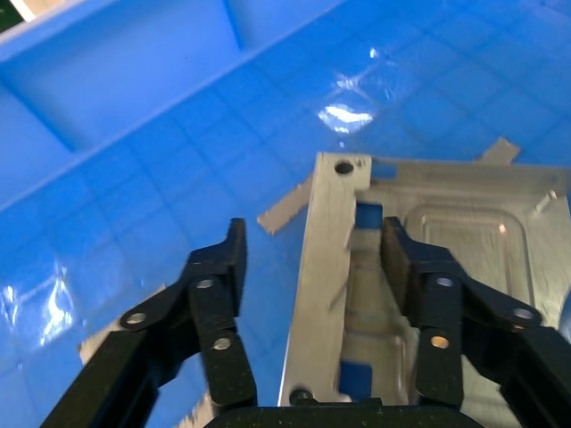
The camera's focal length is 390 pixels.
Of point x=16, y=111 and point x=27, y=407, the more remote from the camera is point x=16, y=111.
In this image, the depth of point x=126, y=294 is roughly 23.6 cm.
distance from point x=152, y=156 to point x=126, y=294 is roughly 11.0 cm
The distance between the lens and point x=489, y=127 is 25.0 cm.
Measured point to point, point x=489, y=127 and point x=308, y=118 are 12.1 cm apart.
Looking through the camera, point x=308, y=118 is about 28.4 cm away.
